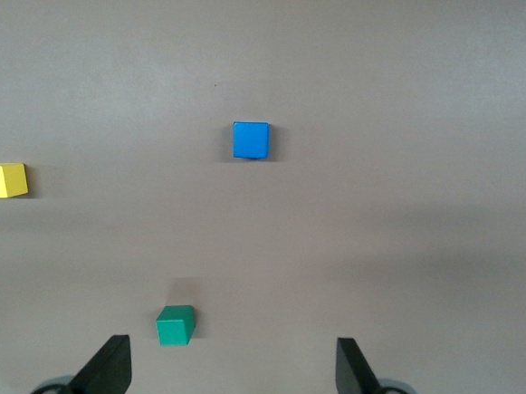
1. Can the hand, opened 3 in, get around the blue block near [251, 135]?
A) No
B) Yes
B
2. Tell me how far into the scene the blue block near [251, 135] sits, measured from the camera.
A) 29.3 in
B) 19.5 in
C) 44.0 in
B
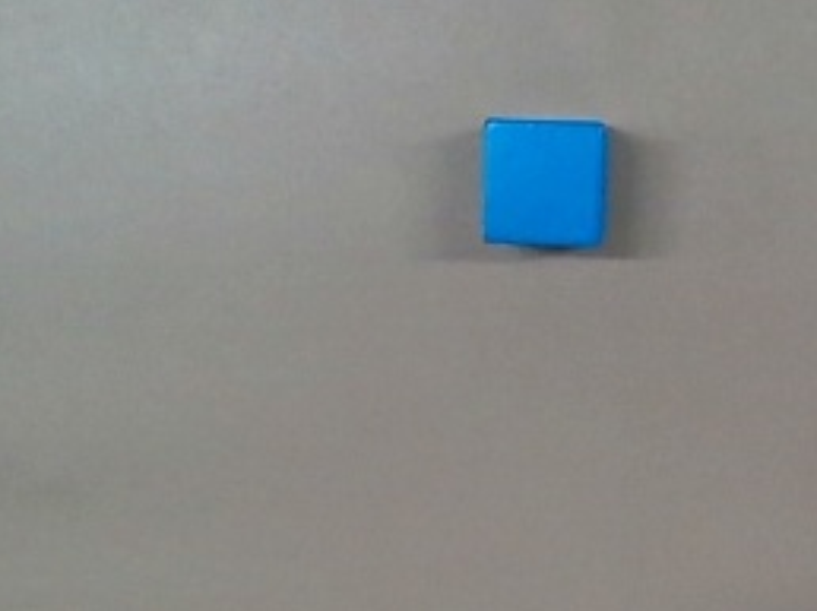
3. Tell me how far into the scene the blue block near [546, 166] sits, measured from the camera.
A) 19.5 in
B) 32.4 in
A
